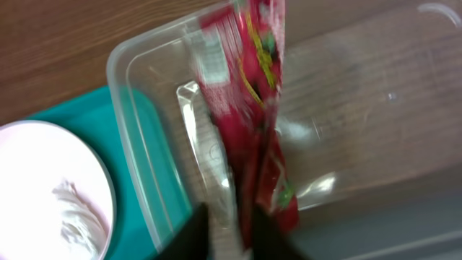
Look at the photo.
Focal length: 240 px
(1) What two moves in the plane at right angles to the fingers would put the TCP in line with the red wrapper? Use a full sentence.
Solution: To line the gripper up with the red wrapper, it should move 0.4 cm to the right and 5.7 cm up.
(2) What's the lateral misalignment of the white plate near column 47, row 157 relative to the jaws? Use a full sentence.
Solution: Lining my fingers up with the white plate takes a sideways move of 20.3 cm to the left.
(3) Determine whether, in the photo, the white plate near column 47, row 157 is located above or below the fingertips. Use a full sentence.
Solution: The white plate near column 47, row 157 appears above the fingertips in the photo.
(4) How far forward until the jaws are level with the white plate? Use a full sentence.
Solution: Ignoring sideways offset, the white plate is ahead of the fingertips along the gripper's pointing direction by 14.8 cm.
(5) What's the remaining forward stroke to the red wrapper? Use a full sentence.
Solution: In the gripper's forward direction, the gap from the tips to the red wrapper measures 4.6 cm.
